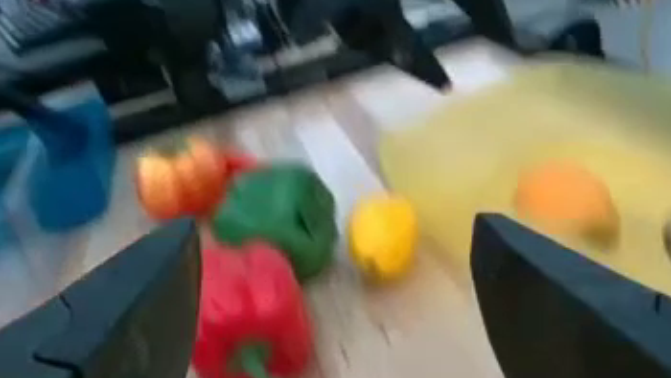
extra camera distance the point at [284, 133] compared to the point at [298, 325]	12.8 inches
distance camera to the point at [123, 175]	26.3 inches
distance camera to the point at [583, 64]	19.5 inches
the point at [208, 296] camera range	13.2 inches
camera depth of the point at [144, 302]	2.9 inches
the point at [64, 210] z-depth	22.5 inches
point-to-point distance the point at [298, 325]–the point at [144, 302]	11.0 inches
